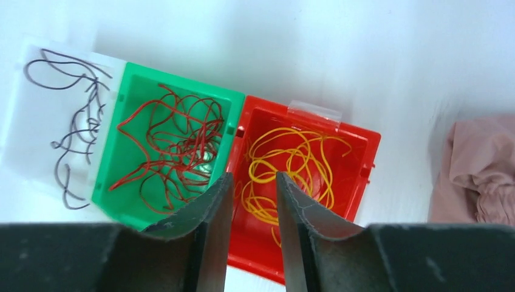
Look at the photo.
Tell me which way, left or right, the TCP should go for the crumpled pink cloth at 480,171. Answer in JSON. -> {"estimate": "right"}
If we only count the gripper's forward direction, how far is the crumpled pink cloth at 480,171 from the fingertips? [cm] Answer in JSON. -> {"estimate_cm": 4.5}
